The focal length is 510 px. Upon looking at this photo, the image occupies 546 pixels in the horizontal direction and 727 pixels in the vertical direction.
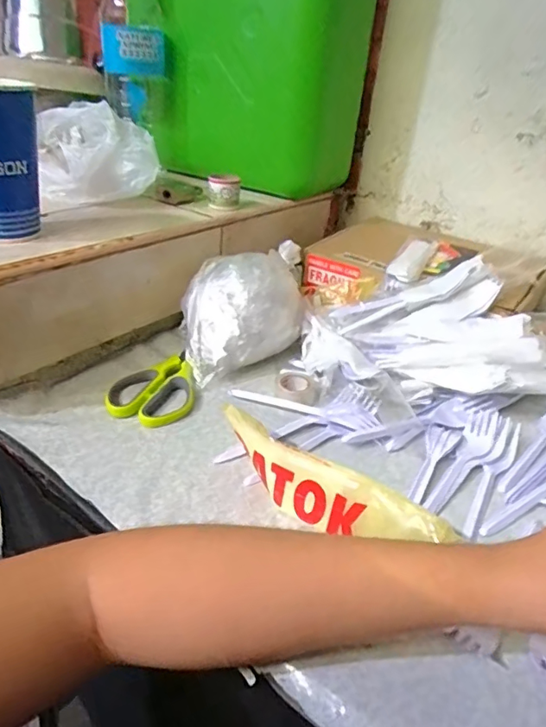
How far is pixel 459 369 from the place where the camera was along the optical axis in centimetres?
48.1

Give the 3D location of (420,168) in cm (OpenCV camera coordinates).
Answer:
(20.7, -27.4, 71.6)

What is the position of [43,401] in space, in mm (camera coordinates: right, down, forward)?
(-206, 34, 457)

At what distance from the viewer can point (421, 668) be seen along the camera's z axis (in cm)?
28.7

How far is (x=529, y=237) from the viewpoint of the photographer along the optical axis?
0.673 m

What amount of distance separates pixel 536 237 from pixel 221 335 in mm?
453

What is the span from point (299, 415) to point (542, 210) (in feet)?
1.461

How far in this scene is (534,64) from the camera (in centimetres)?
60.3

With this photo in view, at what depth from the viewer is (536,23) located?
588 millimetres

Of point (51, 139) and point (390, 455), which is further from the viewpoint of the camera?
point (51, 139)

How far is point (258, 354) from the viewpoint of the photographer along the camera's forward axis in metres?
0.519

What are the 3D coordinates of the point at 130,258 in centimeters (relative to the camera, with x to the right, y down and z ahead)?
(-13.6, -10.1, 48.8)

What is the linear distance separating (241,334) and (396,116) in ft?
1.503

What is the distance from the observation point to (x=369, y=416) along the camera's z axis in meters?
0.458

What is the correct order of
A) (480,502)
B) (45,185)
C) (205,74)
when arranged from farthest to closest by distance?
(205,74) > (45,185) > (480,502)

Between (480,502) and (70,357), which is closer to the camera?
(480,502)

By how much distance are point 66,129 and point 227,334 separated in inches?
12.28

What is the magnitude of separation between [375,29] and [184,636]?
718 millimetres

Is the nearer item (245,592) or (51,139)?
(245,592)

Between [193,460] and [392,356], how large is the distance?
219 millimetres

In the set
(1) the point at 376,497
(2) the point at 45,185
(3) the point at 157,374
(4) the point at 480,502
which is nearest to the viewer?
(1) the point at 376,497

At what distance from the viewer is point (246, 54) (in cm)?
64.2

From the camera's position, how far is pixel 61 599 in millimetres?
260
